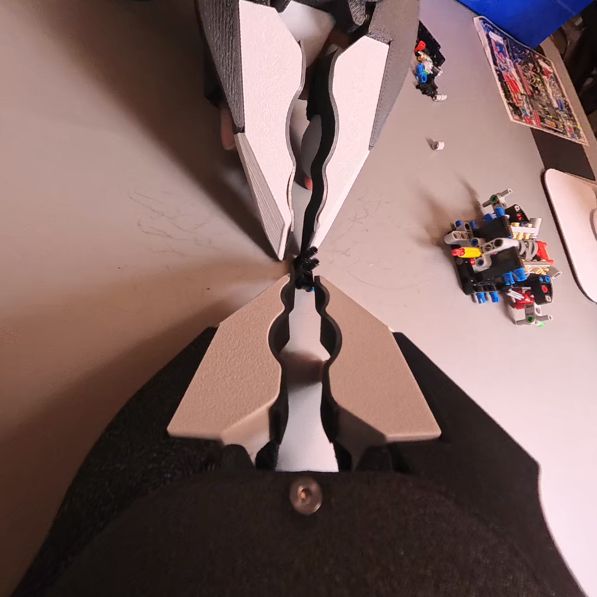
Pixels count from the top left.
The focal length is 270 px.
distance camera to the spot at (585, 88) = 130.0 cm
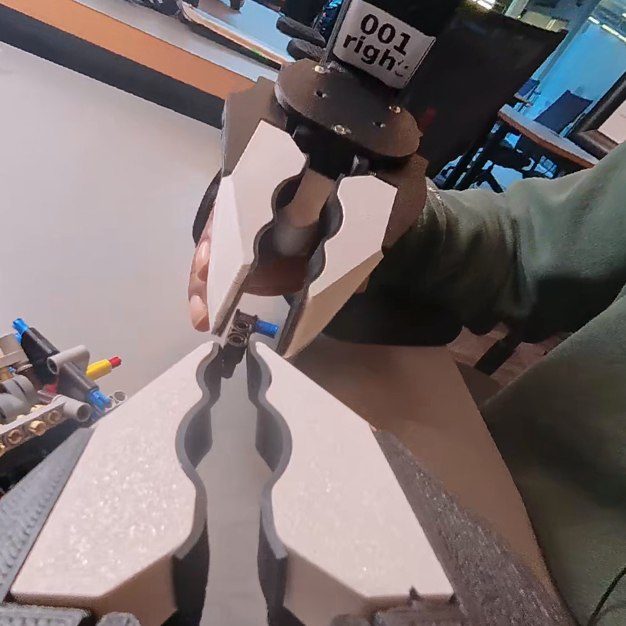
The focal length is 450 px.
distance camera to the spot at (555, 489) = 28.9 cm
